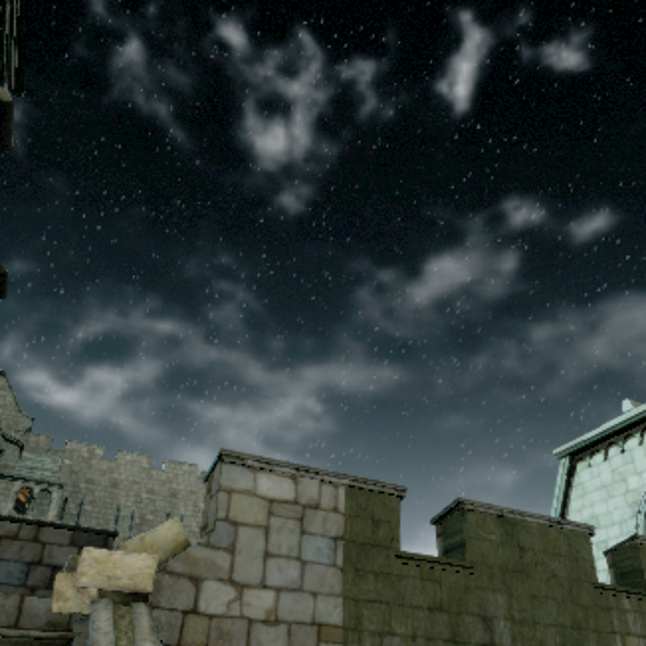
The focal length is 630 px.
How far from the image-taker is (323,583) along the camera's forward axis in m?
6.56

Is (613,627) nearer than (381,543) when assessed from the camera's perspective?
No

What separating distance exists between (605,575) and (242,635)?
38.4 feet

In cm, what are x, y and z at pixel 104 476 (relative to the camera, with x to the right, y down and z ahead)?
(-1438, 1043, 4114)

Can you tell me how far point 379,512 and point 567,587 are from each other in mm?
2945

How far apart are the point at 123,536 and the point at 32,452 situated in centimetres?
779

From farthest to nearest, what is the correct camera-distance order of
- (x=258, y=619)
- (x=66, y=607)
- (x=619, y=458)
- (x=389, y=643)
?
(x=619, y=458), (x=389, y=643), (x=258, y=619), (x=66, y=607)

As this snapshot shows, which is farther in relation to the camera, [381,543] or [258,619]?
[381,543]

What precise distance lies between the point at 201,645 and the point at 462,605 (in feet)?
10.5

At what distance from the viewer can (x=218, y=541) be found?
6.35 meters

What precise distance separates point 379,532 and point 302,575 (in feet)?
3.79

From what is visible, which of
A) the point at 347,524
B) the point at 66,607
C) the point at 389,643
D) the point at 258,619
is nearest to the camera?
the point at 66,607

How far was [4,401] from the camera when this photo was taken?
46378mm

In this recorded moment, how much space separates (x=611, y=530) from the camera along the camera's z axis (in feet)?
47.9

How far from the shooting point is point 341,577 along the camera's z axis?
6679 mm

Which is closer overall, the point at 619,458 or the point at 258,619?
the point at 258,619

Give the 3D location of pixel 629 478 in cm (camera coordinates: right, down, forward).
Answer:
(741, 383, 1465)

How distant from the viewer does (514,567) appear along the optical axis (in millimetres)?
7724

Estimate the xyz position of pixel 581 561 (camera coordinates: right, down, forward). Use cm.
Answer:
(360, 335, 826)

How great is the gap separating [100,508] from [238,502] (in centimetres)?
3726

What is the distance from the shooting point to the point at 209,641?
18.9ft

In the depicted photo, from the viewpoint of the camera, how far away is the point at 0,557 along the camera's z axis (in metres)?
8.47

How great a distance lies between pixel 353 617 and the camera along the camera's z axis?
21.3ft
